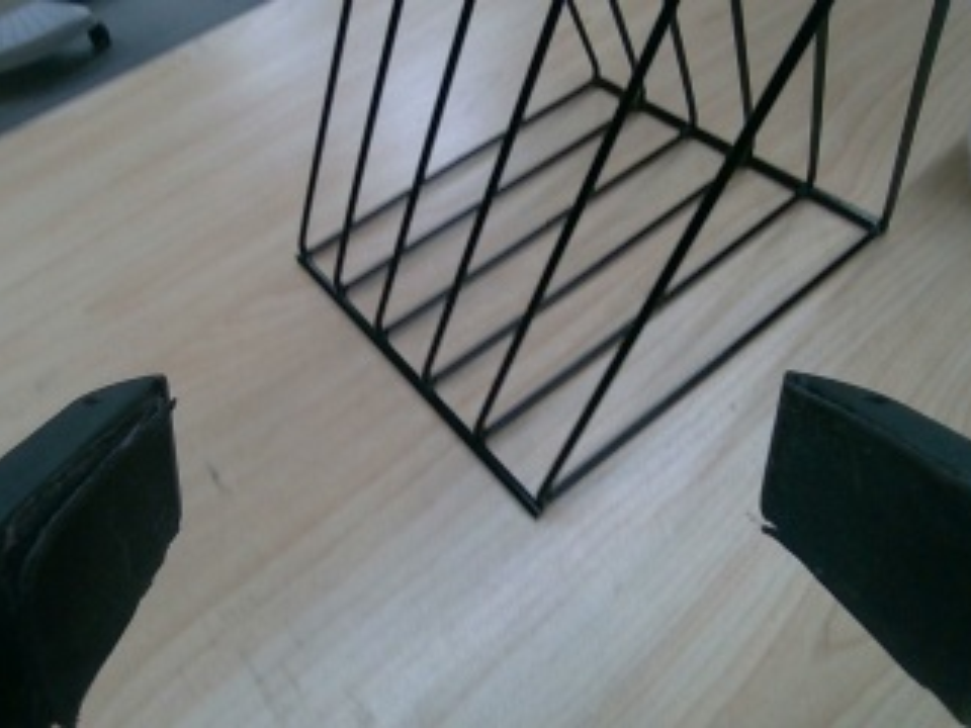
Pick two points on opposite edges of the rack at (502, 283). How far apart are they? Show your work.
Real span ≈ 23.4 cm
Opposite edges: (298, 257), (857, 257)
Span in the image = 857 - 298 = 559 px
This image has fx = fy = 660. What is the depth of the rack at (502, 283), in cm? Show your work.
Depth = focal length · real span / span in the image = 660 · 23.4 / 559 = 27.6 cm
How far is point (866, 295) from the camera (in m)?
0.25
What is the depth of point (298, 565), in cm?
22.5
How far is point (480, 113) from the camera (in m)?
0.35
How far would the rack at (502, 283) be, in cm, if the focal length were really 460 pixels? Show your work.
Depth = focal length · real span / span in the image = 460 · 23.4 / 559 = 19.3 cm
